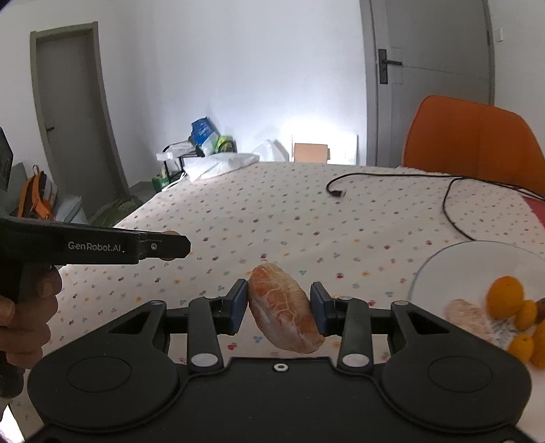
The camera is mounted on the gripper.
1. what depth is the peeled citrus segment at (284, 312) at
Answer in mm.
109
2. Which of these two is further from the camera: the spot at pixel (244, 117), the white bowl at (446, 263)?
spot at pixel (244, 117)
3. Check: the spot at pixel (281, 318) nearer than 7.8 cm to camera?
no
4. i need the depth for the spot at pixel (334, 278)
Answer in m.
0.240
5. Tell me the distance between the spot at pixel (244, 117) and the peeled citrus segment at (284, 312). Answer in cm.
190.0
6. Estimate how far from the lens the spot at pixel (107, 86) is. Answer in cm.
210.3
